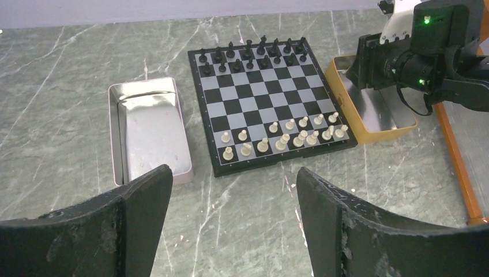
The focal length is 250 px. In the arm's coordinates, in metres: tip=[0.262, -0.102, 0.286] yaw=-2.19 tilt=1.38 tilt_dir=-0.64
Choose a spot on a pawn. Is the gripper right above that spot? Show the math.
Pawn: pixel (228, 155)
Spot straight below the gripper: (217, 234)
Error right in the image ≈ 0.011 m
Error up in the image ≈ 0.126 m
Image right, in the arm's axes = (cos(yaw), sin(yaw)) = (cos(-2.19), sin(-2.19)) = (-0.580, -0.814)
Image up, in the arm's axes = (-sin(yaw), cos(yaw)) = (0.814, -0.580)
Move = error right * image right + error up * image up = 0.011 * (-0.580, -0.814) + 0.126 * (0.814, -0.580) = (0.096, -0.082) m
New position = tip + move = (0.262, -0.102) + (0.096, -0.082) = (0.358, -0.184) m
Length of the move = sqrt(0.096^2 + (-0.082)^2) = 0.126 m
Lined up (within 0.02 m)? 0.126 >= 0.02, so no
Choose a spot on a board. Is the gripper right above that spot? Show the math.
Board: pixel (250, 97)
Spot straight below the gripper: (217, 234)
Error right in the image ≈ 0.049 m
Error up in the image ≈ 0.255 m
Image right, in the arm's axes = (cos(yaw), sin(yaw)) = (cos(-2.19), sin(-2.19)) = (-0.580, -0.814)
Image up, in the arm's axes = (-sin(yaw), cos(yaw)) = (0.814, -0.580)
Move = error right * image right + error up * image up = 0.049 * (-0.580, -0.814) + 0.255 * (0.814, -0.580) = (0.179, -0.188) m
New position = tip + move = (0.262, -0.102) + (0.179, -0.188) = (0.441, -0.290) m
Length of the move = sqrt(0.179^2 + (-0.188)^2) = 0.260 m
Lined up (within 0.02 m)? 0.260 >= 0.02, so no
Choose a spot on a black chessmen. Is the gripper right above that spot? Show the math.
Black chessmen: pixel (229, 54)
Spot straight below the gripper: (217, 234)
Error right in the image ≈ 0.003 m
Error up in the image ≈ 0.362 m
Image right, in the arm's axes = (cos(yaw), sin(yaw)) = (cos(-2.19), sin(-2.19)) = (-0.580, -0.814)
Image up, in the arm's axes = (-sin(yaw), cos(yaw)) = (0.814, -0.580)
Move = error right * image right + error up * image up = 0.003 * (-0.580, -0.814) + 0.362 * (0.814, -0.580) = (0.293, -0.212) m
New position = tip + move = (0.262, -0.102) + (0.293, -0.212) = (0.555, -0.314) m
Length of the move = sqrt(0.293^2 + (-0.212)^2) = 0.362 m
Lined up (within 0.02 m)? 0.362 >= 0.02, so no
